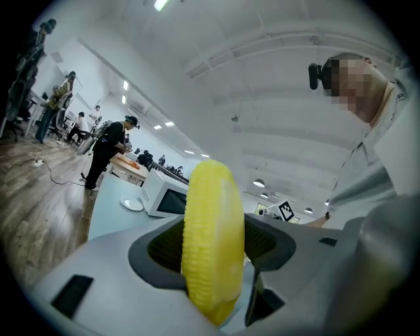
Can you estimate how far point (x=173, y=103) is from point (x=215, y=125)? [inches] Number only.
66.4
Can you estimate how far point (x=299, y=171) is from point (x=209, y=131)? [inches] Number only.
169.2
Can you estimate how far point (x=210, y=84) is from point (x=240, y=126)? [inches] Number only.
70.2
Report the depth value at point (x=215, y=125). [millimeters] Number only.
3402
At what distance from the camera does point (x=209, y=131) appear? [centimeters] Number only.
323.9
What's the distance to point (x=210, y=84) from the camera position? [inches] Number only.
90.0
